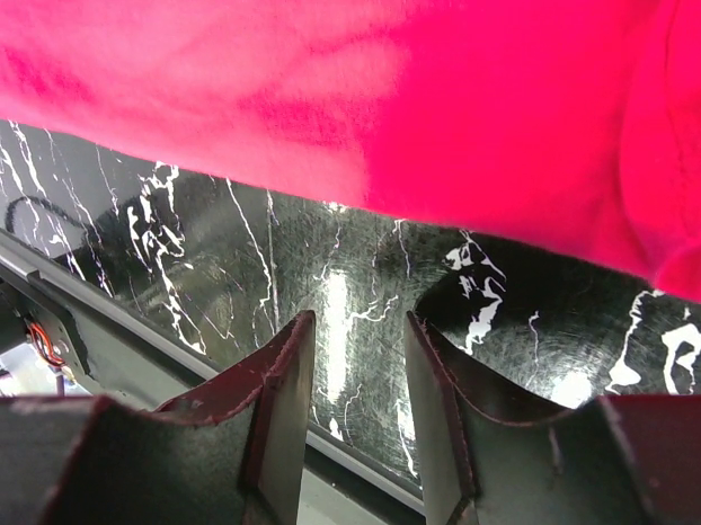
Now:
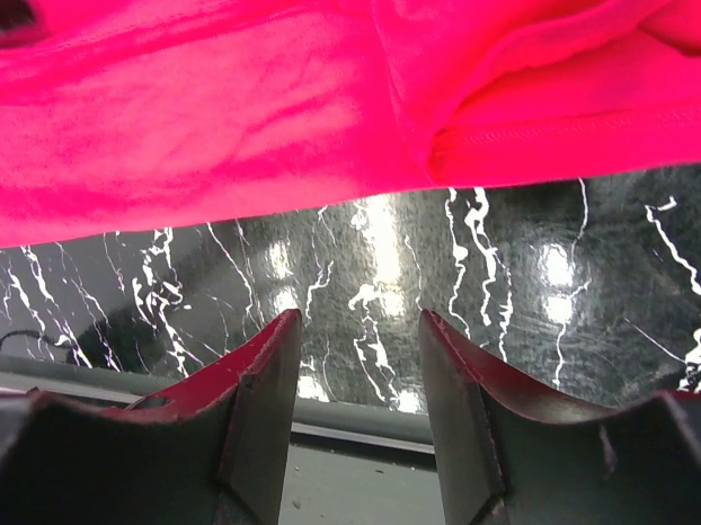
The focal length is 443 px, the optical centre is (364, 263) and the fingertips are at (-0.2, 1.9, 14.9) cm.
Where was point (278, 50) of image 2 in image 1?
out of view
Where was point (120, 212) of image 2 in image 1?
[105, 119]
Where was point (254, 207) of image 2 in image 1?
[289, 182]
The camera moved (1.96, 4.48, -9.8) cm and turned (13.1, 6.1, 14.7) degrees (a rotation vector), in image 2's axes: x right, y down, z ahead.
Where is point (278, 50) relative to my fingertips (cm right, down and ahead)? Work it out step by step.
Match in image 1: out of view, so can't triangulate
Depth ≈ 20.6 cm
Right of the camera = (x − centre x) × depth ÷ focal length = (278 − 364) × 20.6 ÷ 443 = -4.0 cm
Down from the camera = (y − centre y) × depth ÷ focal length = (50 − 263) × 20.6 ÷ 443 = -9.9 cm
Offset = (right, down, depth) − fingertips = (-4.0, -9.9, 20.6) − (-0.2, 1.9, 14.9) = (-3.8, -11.8, 5.7) cm
Between the fingers? no
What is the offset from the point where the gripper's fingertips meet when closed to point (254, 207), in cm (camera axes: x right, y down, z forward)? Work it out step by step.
Match in image 1: (289, 182)
Lens distortion: small
Without the rotation = (289, 182) rotated by (-13.1, -6.1, -14.7) degrees = (235, 310)
Disparity in y = 310 − 207 = 103 px
Pixels from centre = 310 − 263 = 47 px
Depth = (focal length × move down − pixels from centre × move ahead) ÷ disparity = (443 × 4.48 − 47 × (-9.8)) ÷ 103 = (1984.64 − (-460.6)) ÷ 103 = 2445.24 ÷ 103 = 23.7 cm
Right of the camera = (x − centre x) × depth ÷ focal length = (254 − 364) × 23.7 ÷ 443 = -5.9 cm
Down from the camera = (y − centre y) × depth ÷ focal length = (207 − 263) × 23.7 ÷ 443 = -3.0 cm
Offset = (right, down, depth) − fingertips = (-5.9, -3.0, 23.7) − (-0.2, 1.9, 14.9) = (-5.7, -4.9, 8.8) cm
Between the fingers? no
